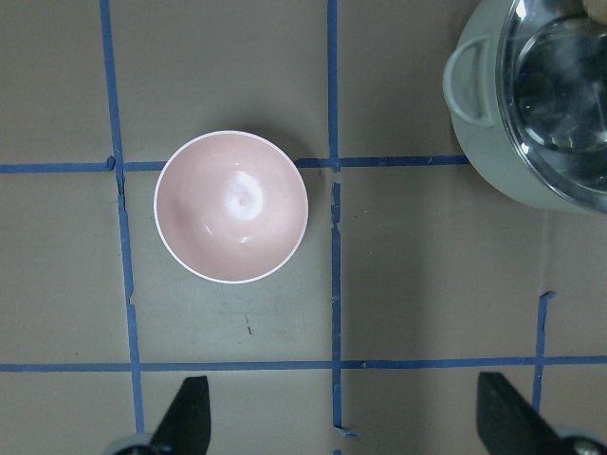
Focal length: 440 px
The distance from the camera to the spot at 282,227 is 0.467 m.
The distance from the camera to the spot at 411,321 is 0.514 m.
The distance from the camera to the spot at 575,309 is 0.509 m.
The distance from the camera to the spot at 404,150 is 0.482 m.
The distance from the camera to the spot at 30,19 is 0.464 m.
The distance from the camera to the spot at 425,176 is 0.487 m.
